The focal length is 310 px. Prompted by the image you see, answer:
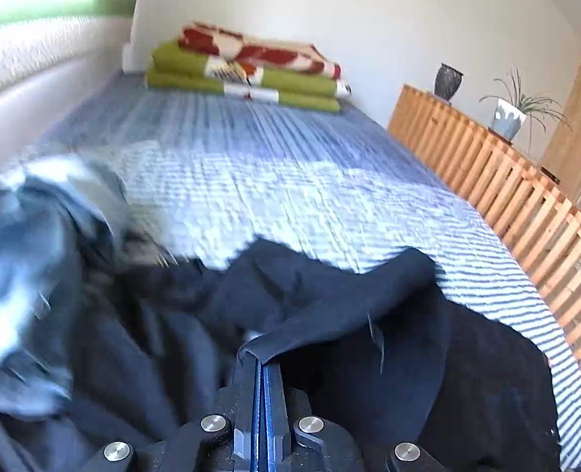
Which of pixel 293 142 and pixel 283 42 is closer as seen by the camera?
pixel 293 142

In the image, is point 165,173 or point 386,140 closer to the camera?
point 165,173

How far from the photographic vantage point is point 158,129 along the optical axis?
75.2 centimetres

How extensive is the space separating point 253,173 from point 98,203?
371 millimetres

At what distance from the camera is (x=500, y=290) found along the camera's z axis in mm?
547

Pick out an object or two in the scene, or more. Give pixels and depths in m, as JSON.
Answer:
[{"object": "blue-and-white striped bed", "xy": [259, 173], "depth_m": 0.633}]

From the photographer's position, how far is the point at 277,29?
56.75 inches

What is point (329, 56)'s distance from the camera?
5.243ft

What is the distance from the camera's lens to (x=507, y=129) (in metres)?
0.921

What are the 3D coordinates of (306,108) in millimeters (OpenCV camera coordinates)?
(81, -570, 1302)

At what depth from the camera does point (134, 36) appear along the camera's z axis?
125.7cm

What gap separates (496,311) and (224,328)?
50.1 centimetres

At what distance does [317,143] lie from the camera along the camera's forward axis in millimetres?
937

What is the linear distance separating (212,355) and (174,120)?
801 mm

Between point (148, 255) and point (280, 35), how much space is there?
62.62 inches

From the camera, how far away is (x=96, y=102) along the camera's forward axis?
3.001 ft

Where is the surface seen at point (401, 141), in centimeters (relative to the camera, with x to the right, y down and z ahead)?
(53.6, -46.3, 139.2)

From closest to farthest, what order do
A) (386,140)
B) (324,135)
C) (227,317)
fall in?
1. (227,317)
2. (324,135)
3. (386,140)
